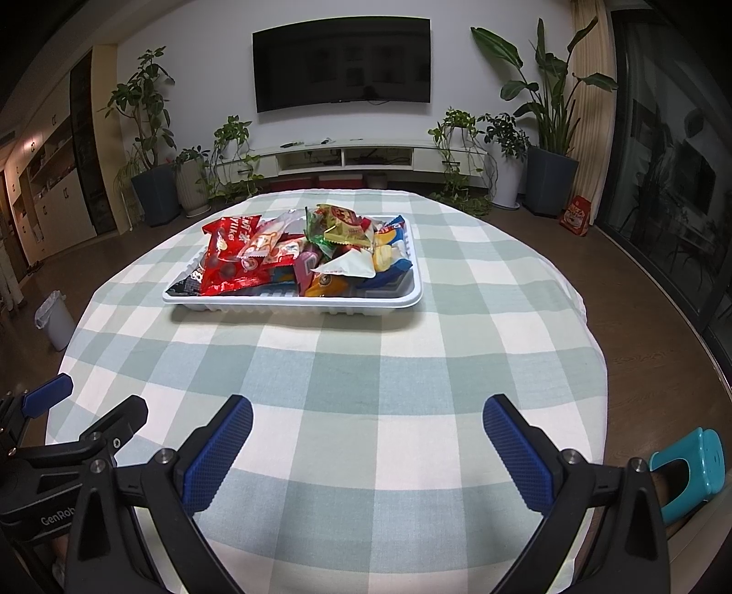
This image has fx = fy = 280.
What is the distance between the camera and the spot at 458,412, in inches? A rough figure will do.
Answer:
7
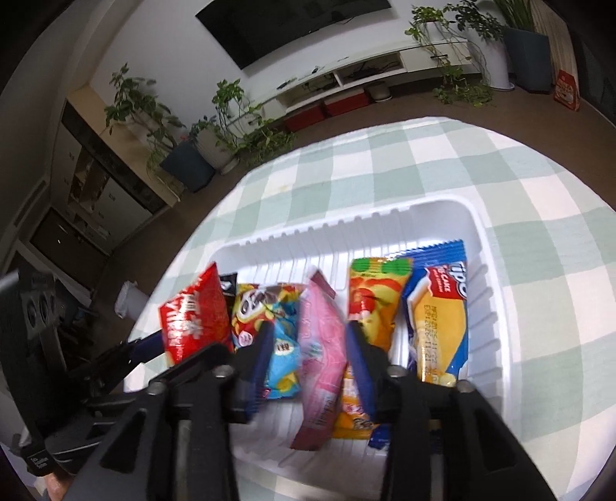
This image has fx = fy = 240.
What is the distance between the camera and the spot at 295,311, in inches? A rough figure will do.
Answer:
7
